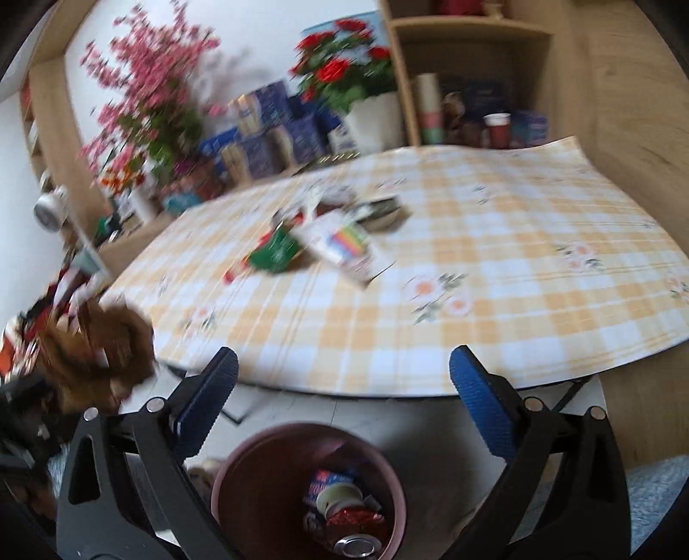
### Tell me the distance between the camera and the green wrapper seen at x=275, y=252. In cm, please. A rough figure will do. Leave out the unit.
30

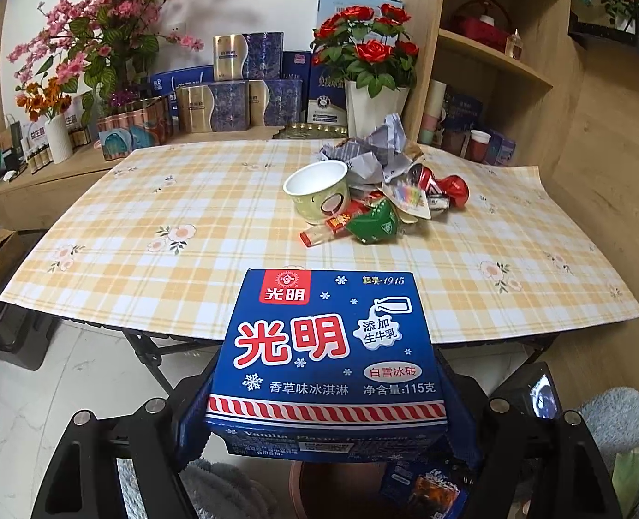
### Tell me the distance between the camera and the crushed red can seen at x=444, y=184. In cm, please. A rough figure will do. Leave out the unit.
45

